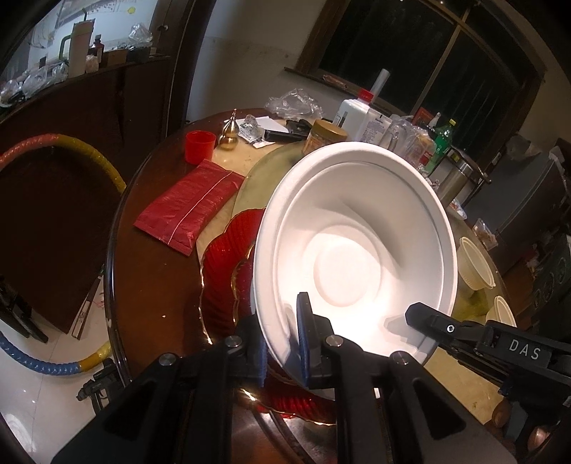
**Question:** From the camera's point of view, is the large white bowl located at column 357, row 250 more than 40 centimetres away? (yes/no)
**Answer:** No

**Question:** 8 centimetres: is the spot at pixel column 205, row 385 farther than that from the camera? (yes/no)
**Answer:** No

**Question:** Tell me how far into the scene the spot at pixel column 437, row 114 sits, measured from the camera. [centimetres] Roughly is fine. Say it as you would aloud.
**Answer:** One hundred fourteen centimetres

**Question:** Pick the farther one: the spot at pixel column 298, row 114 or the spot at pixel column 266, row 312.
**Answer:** The spot at pixel column 298, row 114

